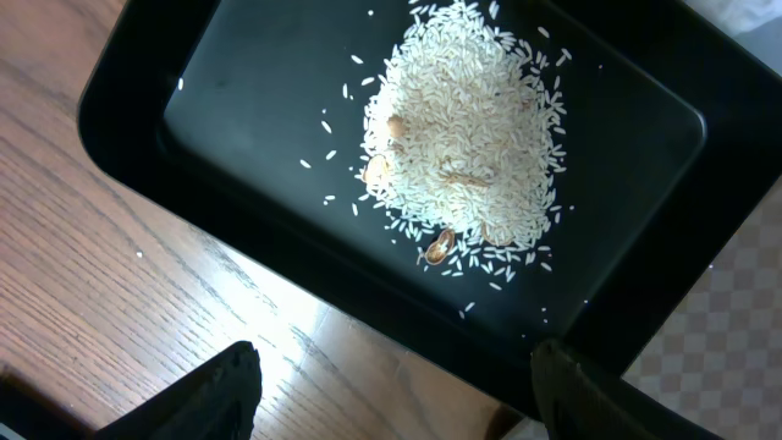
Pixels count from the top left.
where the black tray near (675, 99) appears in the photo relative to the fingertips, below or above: above
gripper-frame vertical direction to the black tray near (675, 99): up
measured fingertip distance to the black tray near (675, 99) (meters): 0.21
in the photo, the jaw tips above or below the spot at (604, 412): above
